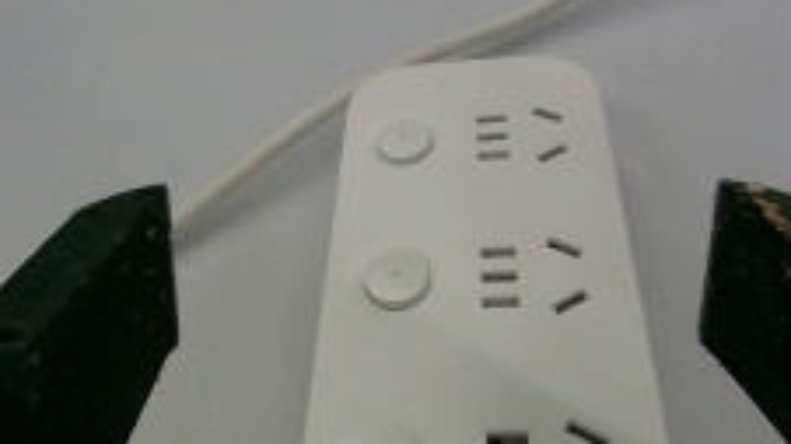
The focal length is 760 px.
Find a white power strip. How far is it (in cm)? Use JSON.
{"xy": [484, 438], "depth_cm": 14.0}
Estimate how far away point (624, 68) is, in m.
0.24
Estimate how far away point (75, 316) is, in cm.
7.2
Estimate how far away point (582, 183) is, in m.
0.18
